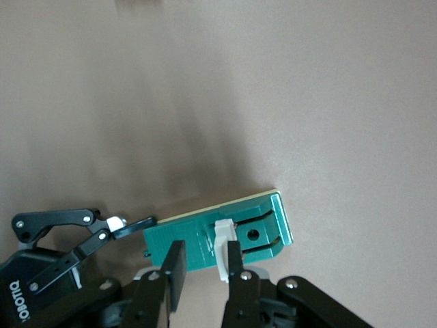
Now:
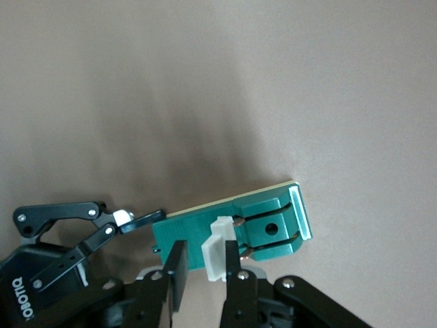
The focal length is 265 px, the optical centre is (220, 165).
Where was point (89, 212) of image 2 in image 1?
[84, 219]
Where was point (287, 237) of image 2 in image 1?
[268, 242]
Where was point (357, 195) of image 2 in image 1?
[335, 203]
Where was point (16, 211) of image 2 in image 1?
[14, 218]
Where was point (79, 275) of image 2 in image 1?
[73, 279]
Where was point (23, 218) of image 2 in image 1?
[21, 224]
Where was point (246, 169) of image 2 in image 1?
[232, 178]
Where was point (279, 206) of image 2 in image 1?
[260, 213]
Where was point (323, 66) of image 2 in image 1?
[303, 83]
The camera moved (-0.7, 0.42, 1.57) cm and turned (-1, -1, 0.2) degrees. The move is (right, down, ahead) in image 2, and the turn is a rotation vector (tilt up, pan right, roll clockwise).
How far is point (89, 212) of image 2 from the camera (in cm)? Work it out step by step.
Same point in image 1: (84, 219)
Lens distortion: small
Corrected for the turn = (84, 219) rotated by (1, 1, -0.2) degrees = (90, 214)
Parallax in y = 214 - 212 = 2 px, too small to triangulate
Depth ~ 19.9 cm
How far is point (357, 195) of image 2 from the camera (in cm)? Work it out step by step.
Same point in image 1: (335, 203)
Lens distortion: small
Corrected for the turn = (335, 203) rotated by (1, 1, -0.2) degrees = (340, 198)
Parallax in x = 340 - 357 = -17 px
Pixels from centre = 340 - 220 = 120 px
Depth = (focal length * move right - pixels from centre * move ahead) / parallax = (265 * (-0.7) - 120 * 1.57) / (-17) = (-185.5 - 188.4) / (-17) = -373.9 / (-17) = 22.0 cm
